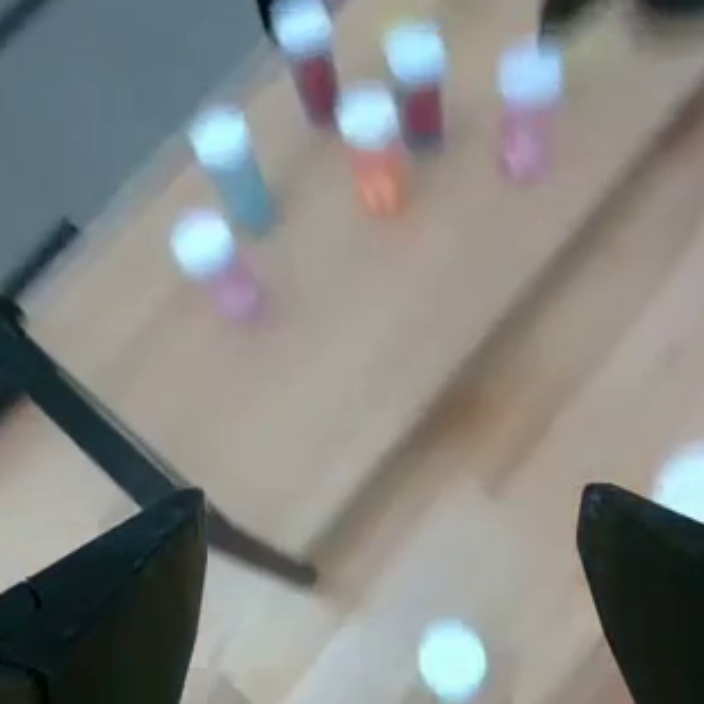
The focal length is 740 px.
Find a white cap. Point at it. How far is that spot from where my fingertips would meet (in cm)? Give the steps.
Where the fingertips would meet: pixel (392, 522), depth ≈ 11.0 cm
White cap: pixel (203, 240), depth ≈ 31.5 cm
Forward = object depth - fingertip depth = 31.5 - 11.0 = 20.5 cm
Right of the fingertips ≈ -6.1 cm
Down from the fingertips ≈ -8.4 cm
Total distance = √(forward² + right² + down²) = √(20.5² + (-6.1)² + (-8.4)²) = 23.0 cm
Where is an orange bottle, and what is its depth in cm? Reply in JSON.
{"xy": [370, 124], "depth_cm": 32.2}
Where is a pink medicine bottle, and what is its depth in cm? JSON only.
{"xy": [531, 62], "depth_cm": 31.7}
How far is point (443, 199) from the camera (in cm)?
37.4
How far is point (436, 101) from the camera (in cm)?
35.3
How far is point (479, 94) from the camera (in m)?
0.391
